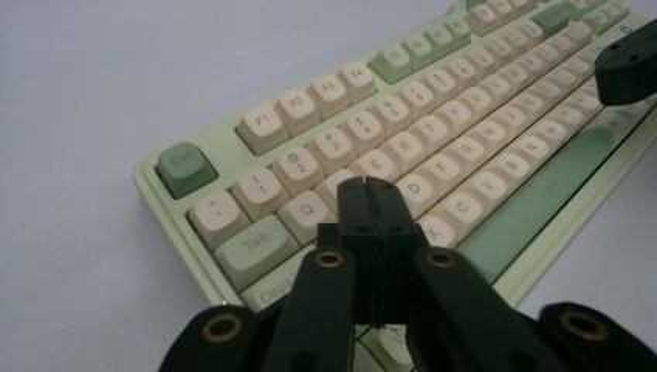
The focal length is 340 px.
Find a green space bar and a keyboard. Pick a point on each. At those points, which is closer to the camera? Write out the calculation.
Green space bar: at (505, 233), depth ~ 13.7 cm
Keyboard: at (459, 113), depth ~ 17.1 cm
Depths: 13.7 < 17.1
Closer to the camera: green space bar
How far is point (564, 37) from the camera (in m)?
0.221
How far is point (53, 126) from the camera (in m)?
0.190
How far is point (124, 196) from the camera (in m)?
0.167
